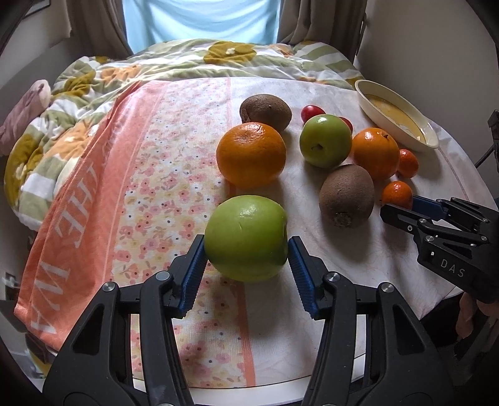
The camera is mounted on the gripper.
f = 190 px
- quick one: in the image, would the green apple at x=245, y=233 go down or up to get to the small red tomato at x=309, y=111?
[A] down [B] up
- [B]
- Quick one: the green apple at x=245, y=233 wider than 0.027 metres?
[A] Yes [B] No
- [A]
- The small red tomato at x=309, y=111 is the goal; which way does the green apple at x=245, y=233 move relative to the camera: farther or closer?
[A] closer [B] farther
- [B]
